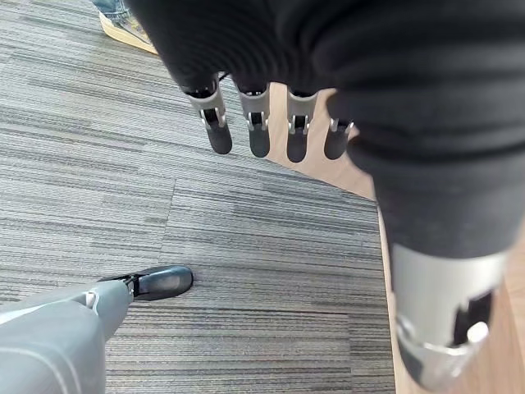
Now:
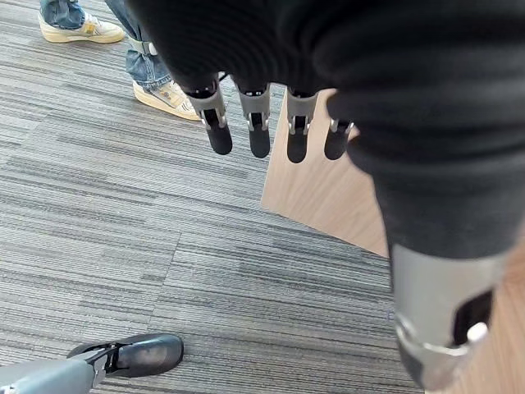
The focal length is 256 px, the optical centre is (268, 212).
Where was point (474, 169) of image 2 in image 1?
on the gripper
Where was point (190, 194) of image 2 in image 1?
[179, 140]
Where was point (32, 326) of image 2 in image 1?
[51, 266]
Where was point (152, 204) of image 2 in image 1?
[142, 151]
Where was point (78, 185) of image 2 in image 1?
[62, 132]
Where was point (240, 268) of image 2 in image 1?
[235, 209]
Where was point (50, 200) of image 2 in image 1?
[38, 149]
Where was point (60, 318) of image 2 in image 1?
[76, 258]
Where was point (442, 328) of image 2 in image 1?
on the gripper
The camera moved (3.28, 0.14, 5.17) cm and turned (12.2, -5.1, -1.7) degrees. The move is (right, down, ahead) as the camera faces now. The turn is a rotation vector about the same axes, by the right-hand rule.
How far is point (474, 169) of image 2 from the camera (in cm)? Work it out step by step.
Match in image 1: it moves with the camera, so can't triangulate
Estimated depth ≈ 5.2 cm
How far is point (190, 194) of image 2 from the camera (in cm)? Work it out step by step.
Match in image 1: (179, 140)
Lens distortion: small
With the camera's turn undone = (179, 140) rotated by (-12.2, 5.1, 1.7) degrees = (208, 195)
Parallax in x = 208 - 190 = 18 px
Pixels from centre = 208 - 268 = -60 px
Depth = (focal length × move right - pixels from centre × move ahead) / parallax = (256 × 3.28 - (-60) × 5.17) / 18 = (839.68 - (-310.2)) / 18 = 1149.88 / 18 = 63.9 cm
